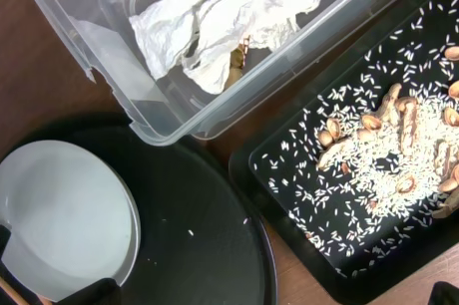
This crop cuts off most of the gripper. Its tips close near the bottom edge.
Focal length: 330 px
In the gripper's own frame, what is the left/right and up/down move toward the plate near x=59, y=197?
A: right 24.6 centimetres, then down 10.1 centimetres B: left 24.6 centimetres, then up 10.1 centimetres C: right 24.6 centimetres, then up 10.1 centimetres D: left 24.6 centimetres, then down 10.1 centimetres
D
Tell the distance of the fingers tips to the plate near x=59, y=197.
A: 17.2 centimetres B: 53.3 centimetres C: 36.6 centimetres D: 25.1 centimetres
C
